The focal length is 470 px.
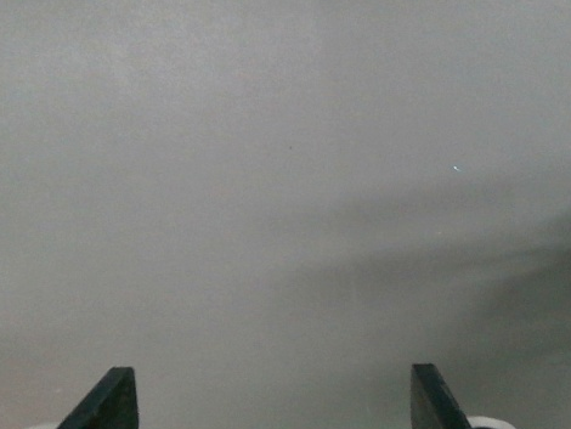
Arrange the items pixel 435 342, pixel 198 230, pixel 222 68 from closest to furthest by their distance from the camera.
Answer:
pixel 222 68 < pixel 198 230 < pixel 435 342

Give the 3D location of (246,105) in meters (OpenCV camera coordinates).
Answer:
(-0.042, -0.118, 0.509)

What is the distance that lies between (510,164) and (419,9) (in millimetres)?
202

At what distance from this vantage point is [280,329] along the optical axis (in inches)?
22.41

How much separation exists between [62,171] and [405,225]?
38.7 centimetres

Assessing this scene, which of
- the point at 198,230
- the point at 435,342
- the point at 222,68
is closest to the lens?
the point at 222,68

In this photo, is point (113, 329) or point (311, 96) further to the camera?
point (113, 329)

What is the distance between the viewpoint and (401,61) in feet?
1.64

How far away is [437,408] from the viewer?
11.9 cm

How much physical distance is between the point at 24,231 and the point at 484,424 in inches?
21.06

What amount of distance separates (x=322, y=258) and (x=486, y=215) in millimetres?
199

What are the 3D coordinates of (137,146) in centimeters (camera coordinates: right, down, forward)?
(-16.0, -7.4, 51.8)

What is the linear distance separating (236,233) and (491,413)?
1.340 feet

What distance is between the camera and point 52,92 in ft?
1.65

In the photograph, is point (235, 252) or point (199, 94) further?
point (235, 252)

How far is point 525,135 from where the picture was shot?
0.52 metres

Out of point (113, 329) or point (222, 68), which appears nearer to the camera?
point (222, 68)

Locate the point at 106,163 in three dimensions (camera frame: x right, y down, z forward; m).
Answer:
(-0.195, -0.056, 0.521)

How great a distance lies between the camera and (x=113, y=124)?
0.51m

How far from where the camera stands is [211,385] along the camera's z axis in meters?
0.58

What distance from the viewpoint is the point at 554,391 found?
0.60 meters

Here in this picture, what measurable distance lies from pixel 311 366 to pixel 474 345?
20.6cm

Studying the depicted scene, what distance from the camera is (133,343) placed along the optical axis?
57.0cm
